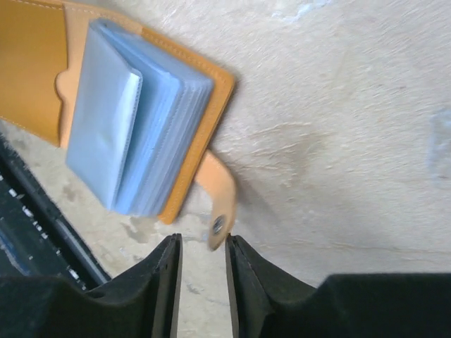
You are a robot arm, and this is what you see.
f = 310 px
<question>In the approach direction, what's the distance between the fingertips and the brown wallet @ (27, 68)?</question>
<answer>Close to 9.5 centimeters.</answer>
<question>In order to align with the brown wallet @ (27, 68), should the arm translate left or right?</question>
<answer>From what I can see, left.</answer>
